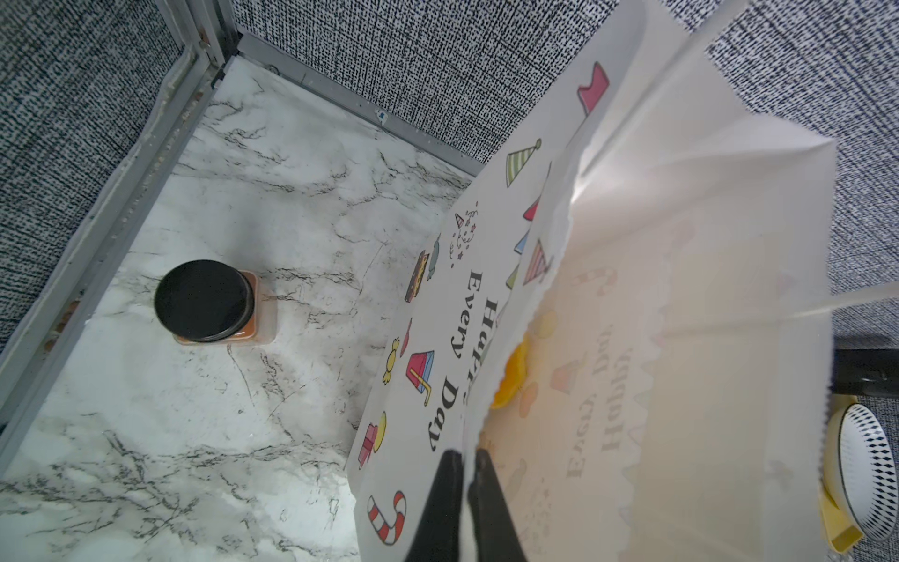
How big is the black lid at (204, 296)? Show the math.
Physical size: about 4.2 cm
Endpoints: (204, 260), (204, 341)
Apparent size = 341 - 260 = 81 px
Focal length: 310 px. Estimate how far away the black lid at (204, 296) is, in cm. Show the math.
Distance = focal length * physical size / apparent size = 310 * 4.2 / 81 = 16.1 cm
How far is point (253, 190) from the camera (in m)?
0.286
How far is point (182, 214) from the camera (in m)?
0.262
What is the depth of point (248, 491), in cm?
24.7
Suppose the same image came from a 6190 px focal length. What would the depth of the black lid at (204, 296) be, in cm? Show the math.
Distance = focal length * physical size / apparent size = 6190 * 4.2 / 81 = 321.0 cm
